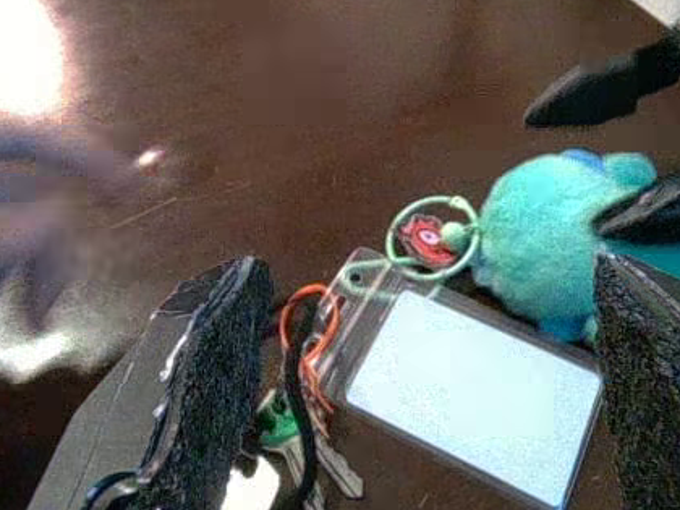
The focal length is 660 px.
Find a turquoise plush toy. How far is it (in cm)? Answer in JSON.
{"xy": [531, 255], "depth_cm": 24.4}
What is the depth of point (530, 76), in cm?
35.4
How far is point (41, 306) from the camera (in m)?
0.245
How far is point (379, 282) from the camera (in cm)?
25.7
